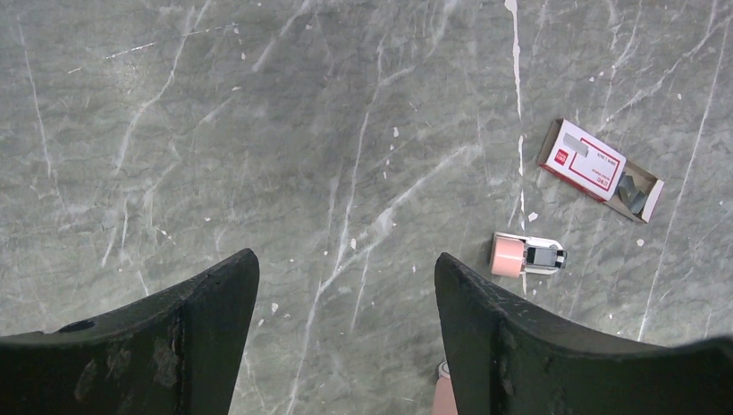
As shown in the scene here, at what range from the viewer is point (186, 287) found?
0.100 m

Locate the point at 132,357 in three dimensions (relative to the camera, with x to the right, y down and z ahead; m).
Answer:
(-0.041, 0.026, 0.066)

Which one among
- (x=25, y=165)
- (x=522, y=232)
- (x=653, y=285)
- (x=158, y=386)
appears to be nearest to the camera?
(x=158, y=386)

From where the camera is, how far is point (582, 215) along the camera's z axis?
1.035 ft

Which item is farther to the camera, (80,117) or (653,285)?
(653,285)

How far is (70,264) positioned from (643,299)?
435 millimetres

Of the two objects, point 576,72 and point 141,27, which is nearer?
point 141,27

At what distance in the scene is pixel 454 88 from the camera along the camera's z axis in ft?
0.920

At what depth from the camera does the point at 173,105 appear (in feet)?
0.764

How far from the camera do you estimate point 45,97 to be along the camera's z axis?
0.706ft

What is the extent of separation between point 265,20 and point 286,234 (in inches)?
5.43

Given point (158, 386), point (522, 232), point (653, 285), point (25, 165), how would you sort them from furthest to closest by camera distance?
point (653, 285)
point (522, 232)
point (25, 165)
point (158, 386)

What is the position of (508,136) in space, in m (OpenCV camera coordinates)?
(0.107, -0.054, 0.294)

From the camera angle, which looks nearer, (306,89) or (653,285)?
(306,89)

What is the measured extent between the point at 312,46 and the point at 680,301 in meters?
0.384

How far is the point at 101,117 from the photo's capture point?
0.732 ft

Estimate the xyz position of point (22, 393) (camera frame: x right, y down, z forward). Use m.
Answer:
(-0.044, 0.024, 0.049)

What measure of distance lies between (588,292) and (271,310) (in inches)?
10.12

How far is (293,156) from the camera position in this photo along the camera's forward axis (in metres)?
0.253

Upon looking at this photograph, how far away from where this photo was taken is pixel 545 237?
30.7 cm

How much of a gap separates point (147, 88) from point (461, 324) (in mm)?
224

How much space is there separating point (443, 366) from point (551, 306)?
10.4 centimetres

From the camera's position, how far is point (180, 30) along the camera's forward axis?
0.760 feet
